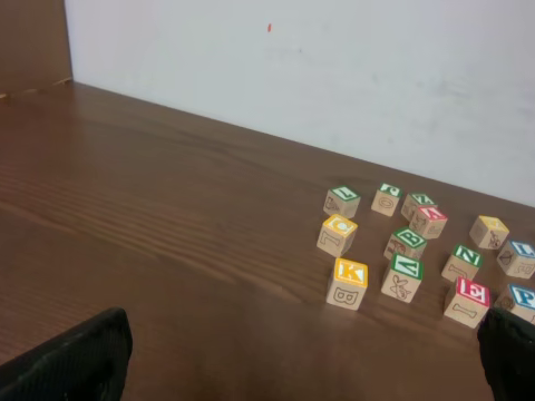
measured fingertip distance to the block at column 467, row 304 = 286 millimeters.
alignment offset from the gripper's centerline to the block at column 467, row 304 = 151 millimeters to the right, 158 millimeters down.
